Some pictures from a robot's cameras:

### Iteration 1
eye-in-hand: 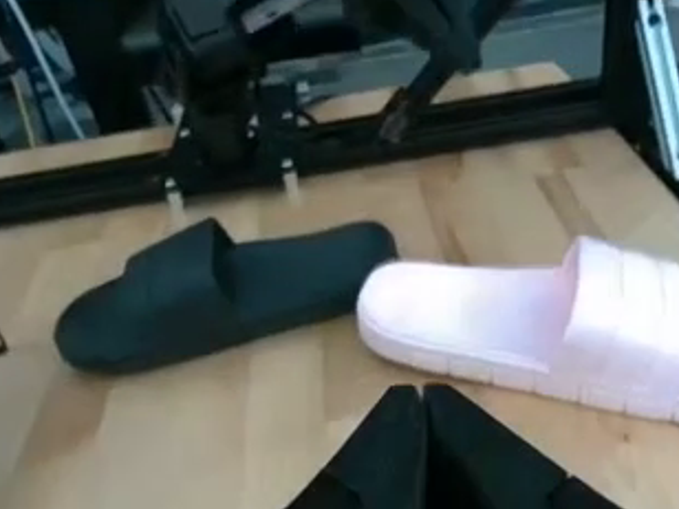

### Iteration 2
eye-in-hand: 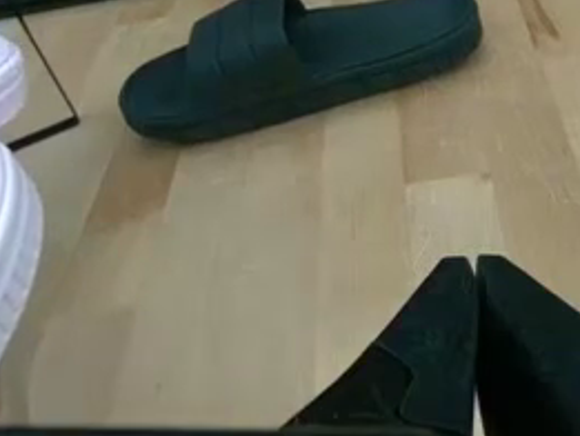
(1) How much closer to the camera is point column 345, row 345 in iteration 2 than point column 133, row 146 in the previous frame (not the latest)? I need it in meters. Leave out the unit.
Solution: 0.450

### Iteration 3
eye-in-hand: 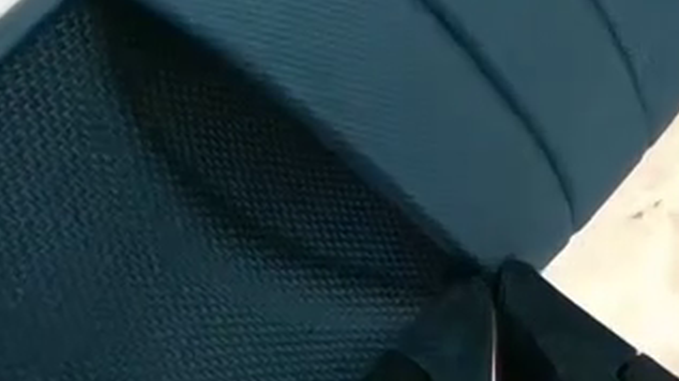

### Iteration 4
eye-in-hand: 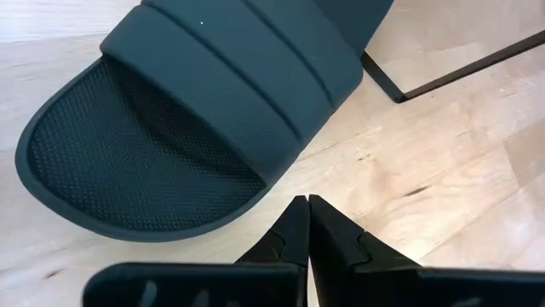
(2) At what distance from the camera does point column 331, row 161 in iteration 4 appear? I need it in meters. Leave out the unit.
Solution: 0.183
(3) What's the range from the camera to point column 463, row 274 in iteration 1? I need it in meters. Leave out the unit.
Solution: 0.459

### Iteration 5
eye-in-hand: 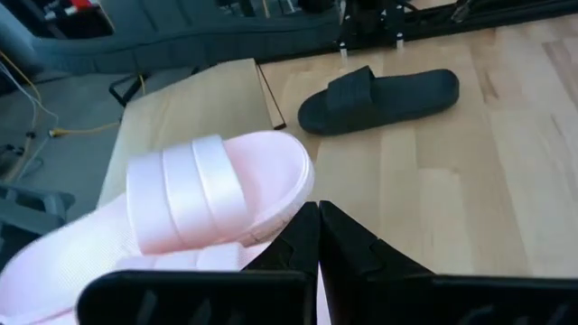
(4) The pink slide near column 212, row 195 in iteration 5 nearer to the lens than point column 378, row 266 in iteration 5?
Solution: no
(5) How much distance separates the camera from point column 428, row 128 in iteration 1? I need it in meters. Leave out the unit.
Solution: 0.671
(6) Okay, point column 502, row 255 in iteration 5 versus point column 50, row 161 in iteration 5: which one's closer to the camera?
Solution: point column 502, row 255 in iteration 5
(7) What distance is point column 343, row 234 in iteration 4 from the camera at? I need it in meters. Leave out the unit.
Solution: 0.068
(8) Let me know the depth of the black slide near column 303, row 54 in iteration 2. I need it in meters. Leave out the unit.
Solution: 0.451
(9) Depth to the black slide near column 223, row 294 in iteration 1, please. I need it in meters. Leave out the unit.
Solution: 0.455
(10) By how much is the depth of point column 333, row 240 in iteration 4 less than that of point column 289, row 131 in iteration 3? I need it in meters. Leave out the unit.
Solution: 0.038
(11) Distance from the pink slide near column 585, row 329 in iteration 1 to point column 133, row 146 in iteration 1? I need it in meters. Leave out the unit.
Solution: 0.564
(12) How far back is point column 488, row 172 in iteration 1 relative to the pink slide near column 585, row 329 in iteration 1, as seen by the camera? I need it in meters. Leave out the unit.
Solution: 0.257
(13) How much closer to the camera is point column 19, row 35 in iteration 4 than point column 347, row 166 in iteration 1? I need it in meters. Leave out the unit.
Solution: 0.547
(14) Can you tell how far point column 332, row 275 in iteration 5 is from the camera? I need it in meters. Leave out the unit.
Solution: 0.080
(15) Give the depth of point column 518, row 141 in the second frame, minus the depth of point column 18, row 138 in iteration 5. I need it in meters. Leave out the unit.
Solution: -2.459
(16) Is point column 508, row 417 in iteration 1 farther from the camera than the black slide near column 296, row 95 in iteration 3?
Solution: yes
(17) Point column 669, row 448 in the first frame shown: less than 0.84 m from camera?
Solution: yes
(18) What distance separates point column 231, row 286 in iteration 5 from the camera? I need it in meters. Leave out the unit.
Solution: 0.035
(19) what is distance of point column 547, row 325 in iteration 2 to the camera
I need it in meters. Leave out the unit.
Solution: 0.077
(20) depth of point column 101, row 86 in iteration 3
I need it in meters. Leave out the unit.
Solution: 0.099
